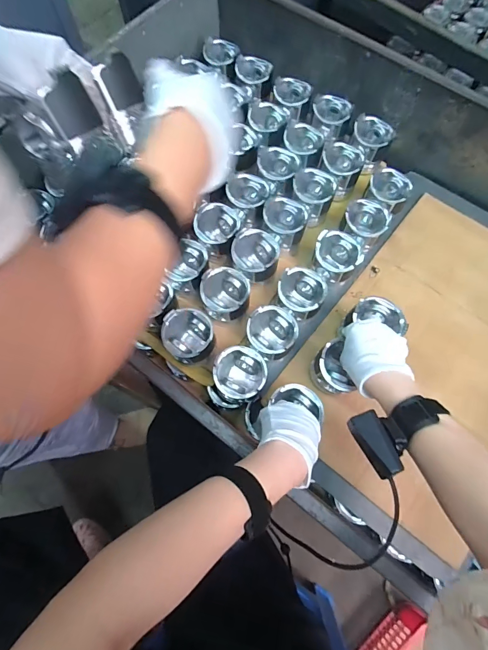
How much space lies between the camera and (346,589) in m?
0.93

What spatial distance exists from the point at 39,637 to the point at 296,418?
31.4 cm

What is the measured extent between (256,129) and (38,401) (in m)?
0.72

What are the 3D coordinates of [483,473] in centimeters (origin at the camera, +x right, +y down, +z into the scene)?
(21.2, 13.2, 32.1)

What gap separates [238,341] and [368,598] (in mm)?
782

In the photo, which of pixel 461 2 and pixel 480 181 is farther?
pixel 461 2

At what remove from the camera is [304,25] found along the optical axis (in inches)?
28.48

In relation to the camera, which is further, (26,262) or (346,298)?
(346,298)

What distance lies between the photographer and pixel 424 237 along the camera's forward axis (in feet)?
2.33

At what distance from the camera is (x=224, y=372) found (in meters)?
0.61

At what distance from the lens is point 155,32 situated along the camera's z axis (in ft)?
2.35

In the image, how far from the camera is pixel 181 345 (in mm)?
594

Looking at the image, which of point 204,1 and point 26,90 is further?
point 204,1

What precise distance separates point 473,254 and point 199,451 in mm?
643

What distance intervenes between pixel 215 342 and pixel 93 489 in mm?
674

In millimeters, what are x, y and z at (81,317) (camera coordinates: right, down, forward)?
(-85, -4, 189)

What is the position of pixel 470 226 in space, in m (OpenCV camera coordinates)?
(0.452, -0.197, 0.724)

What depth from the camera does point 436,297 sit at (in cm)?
66.3

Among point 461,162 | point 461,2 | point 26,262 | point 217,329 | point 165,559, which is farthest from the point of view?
point 461,2

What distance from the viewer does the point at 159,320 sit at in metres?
0.59

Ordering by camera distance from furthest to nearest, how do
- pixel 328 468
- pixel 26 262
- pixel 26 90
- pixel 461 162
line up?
pixel 461 162 > pixel 328 468 > pixel 26 90 > pixel 26 262

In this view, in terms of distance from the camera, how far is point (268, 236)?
2.093ft

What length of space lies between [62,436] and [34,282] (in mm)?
574
